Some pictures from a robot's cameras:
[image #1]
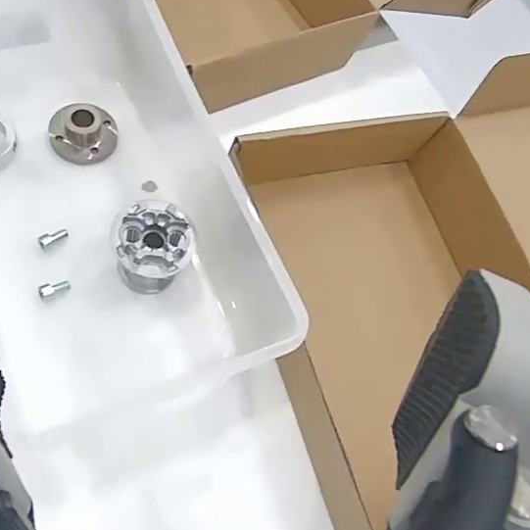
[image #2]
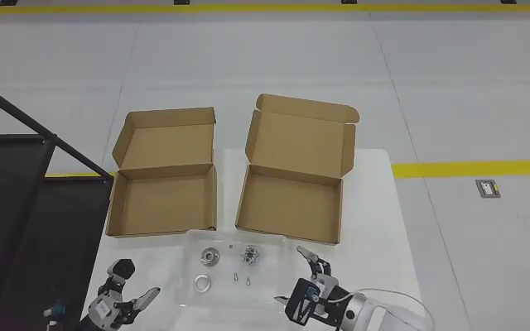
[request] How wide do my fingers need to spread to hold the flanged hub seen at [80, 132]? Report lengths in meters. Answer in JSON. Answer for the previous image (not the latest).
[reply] {"estimate_m": 0.055}
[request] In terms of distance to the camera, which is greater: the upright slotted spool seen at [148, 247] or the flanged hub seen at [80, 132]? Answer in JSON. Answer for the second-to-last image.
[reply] {"estimate": "flanged hub"}
